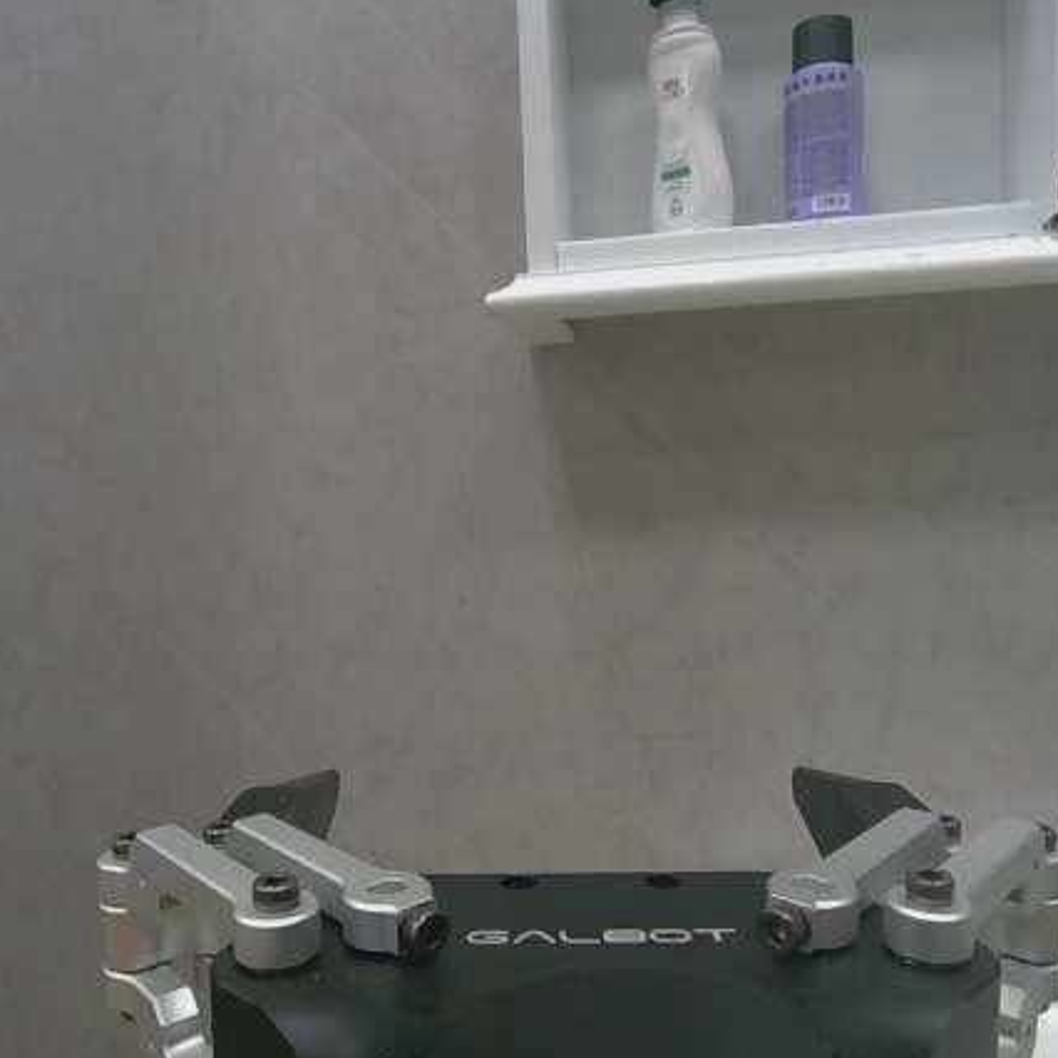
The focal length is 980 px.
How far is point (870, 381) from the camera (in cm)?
62.5
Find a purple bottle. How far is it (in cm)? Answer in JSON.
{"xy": [825, 122], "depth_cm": 55.1}
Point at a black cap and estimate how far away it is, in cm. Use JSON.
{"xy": [820, 40], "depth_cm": 55.3}
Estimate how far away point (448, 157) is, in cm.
67.3
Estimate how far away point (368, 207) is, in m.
0.688
